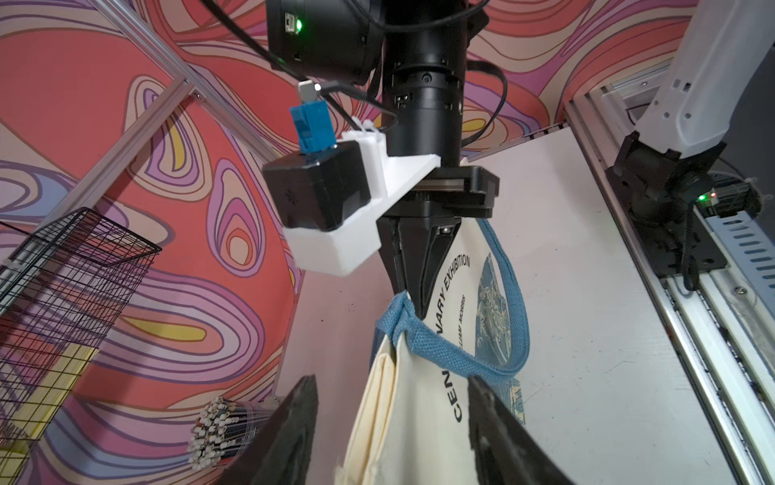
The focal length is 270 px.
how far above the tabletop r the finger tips Approximately 38.5 cm
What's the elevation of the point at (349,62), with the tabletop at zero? Approximately 42.7 cm
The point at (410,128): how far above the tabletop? Approximately 37.9 cm
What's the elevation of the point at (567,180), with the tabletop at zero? Approximately 0.0 cm
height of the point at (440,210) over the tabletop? Approximately 34.3 cm
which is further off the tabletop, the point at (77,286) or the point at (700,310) The point at (77,286)
